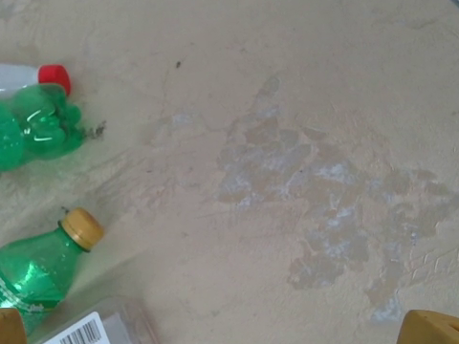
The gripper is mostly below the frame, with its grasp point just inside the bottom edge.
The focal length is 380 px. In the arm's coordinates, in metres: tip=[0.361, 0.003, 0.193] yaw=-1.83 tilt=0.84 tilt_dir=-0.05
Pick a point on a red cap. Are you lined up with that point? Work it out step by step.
Red cap: at (55, 78)
Where the gripper would land if lowered straight down: (269, 327)
Gap right in the image ≈ -0.176 m
Gap up in the image ≈ 0.208 m
Image right, in the arm's axes = (cos(yaw), sin(yaw)) = (cos(-1.83), sin(-1.83)) = (-0.256, -0.967)
Image up, in the arm's axes = (-sin(yaw), cos(yaw)) = (0.967, -0.256)
Move = gap right × image right + gap up × image up = -0.176 × (-0.256, -0.967) + 0.208 × (0.967, -0.256) = (0.246, 0.117) m
New position = tip + move = (0.361, 0.003) + (0.246, 0.117) = (0.607, 0.120) m
Length of the move = √(0.246² + 0.117²) = 0.272 m
Lined up (within 0.02 m)? 0.272 ≥ 0.02, so no
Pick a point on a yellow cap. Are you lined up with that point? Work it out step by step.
Yellow cap: at (82, 228)
Where the gripper would land if lowered straight down: (269, 327)
Gap right in the image ≈ -0.125 m
Gap up in the image ≈ 0.065 m
Image right, in the arm's axes = (cos(yaw), sin(yaw)) = (cos(-1.83), sin(-1.83)) = (-0.256, -0.967)
Image up, in the arm's axes = (-sin(yaw), cos(yaw)) = (0.967, -0.256)
Move = gap right × image right + gap up × image up = -0.125 × (-0.256, -0.967) + 0.065 × (0.967, -0.256) = (0.095, 0.104) m
New position = tip + move = (0.361, 0.003) + (0.095, 0.104) = (0.456, 0.107) m
Length of the move = √(0.095² + 0.104²) = 0.141 m
Lined up (within 0.02 m)? 0.141 ≥ 0.02, so no
